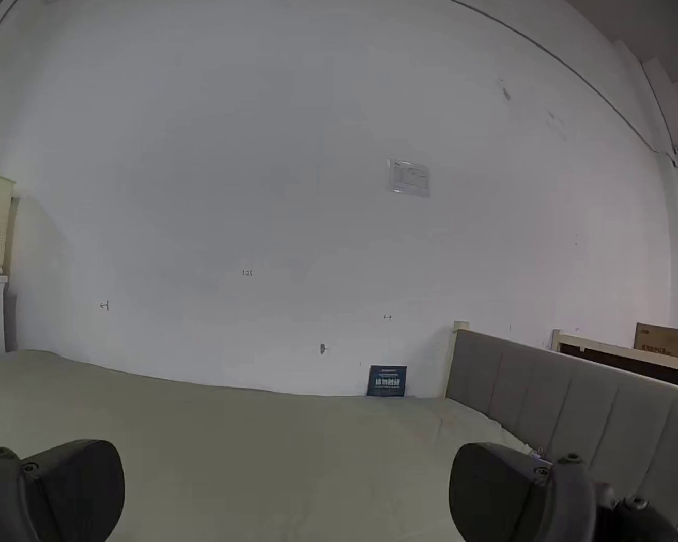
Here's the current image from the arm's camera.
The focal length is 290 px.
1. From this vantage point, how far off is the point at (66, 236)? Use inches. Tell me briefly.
The point at (66, 236) is at a depth of 37.5 in.
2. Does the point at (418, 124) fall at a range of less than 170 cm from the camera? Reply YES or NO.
YES
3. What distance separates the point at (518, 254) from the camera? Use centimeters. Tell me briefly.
The estimated depth of the point at (518, 254) from the camera is 142.9 cm.
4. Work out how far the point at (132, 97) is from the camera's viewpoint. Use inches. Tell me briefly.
From the viewpoint of this photo, the point at (132, 97) is 41.4 in away.
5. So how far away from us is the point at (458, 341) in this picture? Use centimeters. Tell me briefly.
The camera is separated from the point at (458, 341) by 120.0 cm.
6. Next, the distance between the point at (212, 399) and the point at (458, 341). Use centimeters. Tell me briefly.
The point at (212, 399) and the point at (458, 341) sit about 101.8 cm from each other.
